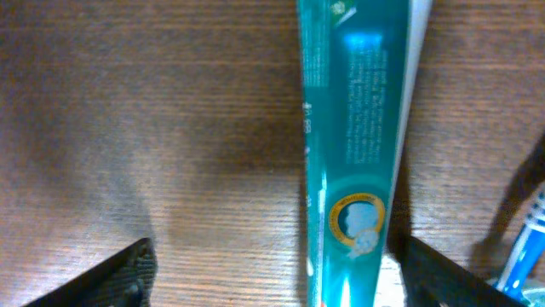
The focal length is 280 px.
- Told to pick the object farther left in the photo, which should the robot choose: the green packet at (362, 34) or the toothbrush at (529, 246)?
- The green packet
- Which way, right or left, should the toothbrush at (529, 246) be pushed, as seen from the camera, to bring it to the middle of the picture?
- Left
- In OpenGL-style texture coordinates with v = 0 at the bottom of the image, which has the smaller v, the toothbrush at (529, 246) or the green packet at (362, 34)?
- The toothbrush
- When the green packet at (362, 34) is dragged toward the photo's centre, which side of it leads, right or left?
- Left
